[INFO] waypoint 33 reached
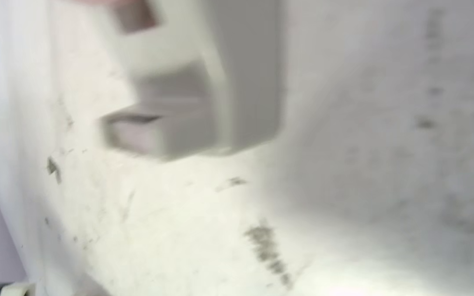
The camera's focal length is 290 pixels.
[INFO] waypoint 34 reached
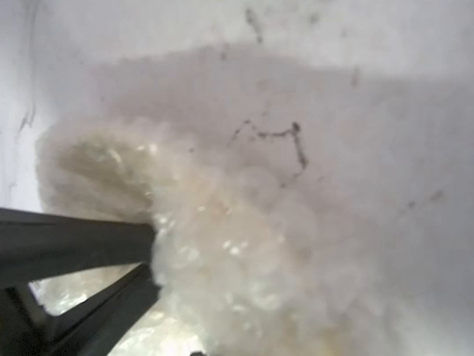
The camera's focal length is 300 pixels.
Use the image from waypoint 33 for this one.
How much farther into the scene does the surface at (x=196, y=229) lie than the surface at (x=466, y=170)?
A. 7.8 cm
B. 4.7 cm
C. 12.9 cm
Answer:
A
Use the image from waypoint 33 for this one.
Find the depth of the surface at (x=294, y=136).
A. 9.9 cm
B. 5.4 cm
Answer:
A
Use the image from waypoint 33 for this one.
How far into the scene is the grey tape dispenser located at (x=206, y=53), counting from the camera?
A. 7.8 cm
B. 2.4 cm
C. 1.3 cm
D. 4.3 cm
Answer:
A
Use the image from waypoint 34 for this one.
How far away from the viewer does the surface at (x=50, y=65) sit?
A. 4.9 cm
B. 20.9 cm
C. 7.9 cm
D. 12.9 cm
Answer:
D
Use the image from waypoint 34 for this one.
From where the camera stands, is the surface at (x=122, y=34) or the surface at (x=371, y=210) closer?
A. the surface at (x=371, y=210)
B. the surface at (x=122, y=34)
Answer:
A
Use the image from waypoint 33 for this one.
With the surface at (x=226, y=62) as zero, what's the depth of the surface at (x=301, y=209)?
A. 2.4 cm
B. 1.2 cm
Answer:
A
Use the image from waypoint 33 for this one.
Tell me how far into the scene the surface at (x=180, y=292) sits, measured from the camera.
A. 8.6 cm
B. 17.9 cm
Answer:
B
